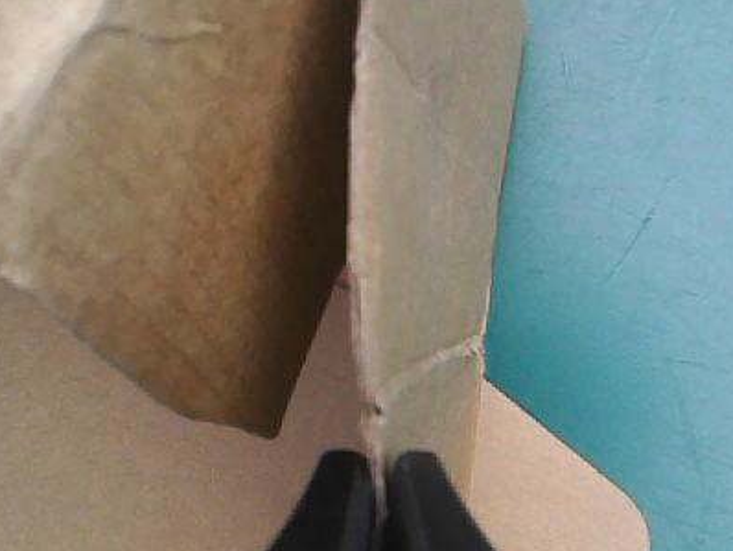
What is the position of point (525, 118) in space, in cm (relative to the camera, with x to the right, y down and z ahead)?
(5.1, -5.0, 29.3)

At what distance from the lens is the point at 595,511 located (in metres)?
0.285

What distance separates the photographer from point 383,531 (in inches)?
4.26

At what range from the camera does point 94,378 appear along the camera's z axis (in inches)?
12.28

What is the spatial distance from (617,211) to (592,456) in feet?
0.255

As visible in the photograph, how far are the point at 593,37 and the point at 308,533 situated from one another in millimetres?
233

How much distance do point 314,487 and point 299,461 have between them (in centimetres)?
19.7

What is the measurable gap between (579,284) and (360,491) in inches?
7.78

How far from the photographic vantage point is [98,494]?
31.3 cm

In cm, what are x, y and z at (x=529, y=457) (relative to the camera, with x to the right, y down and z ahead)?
(5.2, 5.8, 28.9)

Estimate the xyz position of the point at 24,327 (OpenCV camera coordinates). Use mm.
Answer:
(-119, 18, 318)

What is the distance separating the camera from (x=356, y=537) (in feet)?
0.313

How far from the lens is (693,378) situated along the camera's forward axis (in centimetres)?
28.2

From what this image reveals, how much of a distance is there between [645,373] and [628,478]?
33 millimetres

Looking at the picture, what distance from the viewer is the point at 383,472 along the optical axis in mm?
111

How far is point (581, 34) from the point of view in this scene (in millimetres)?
290

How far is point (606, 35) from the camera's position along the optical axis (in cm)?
28.8

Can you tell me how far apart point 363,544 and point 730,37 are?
0.239m
